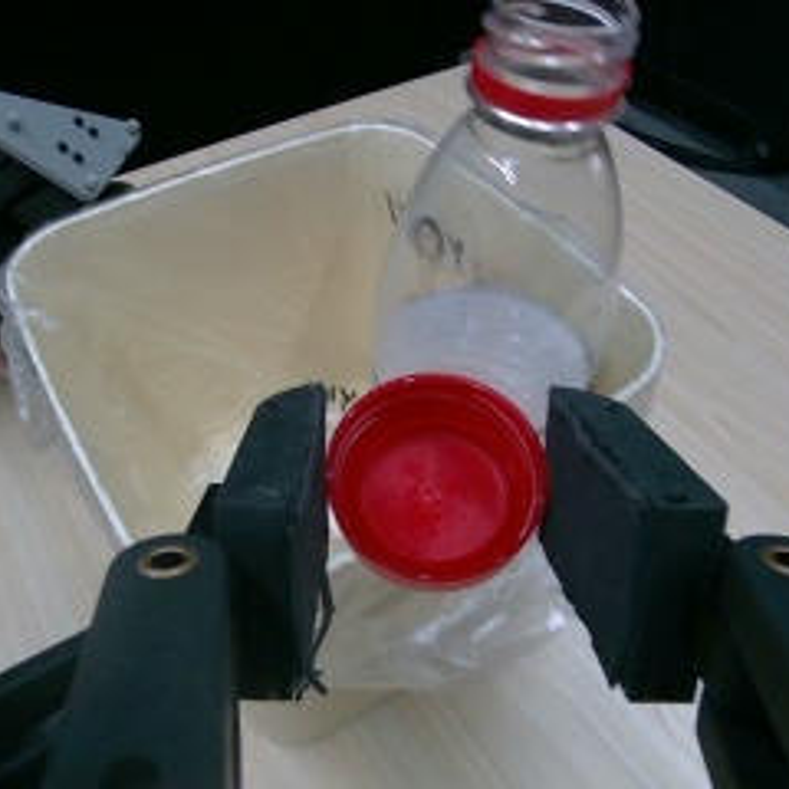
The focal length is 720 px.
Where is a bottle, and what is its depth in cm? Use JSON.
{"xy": [498, 294], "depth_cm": 16.8}
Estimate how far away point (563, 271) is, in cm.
16.6
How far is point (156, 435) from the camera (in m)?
0.30
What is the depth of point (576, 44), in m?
0.14
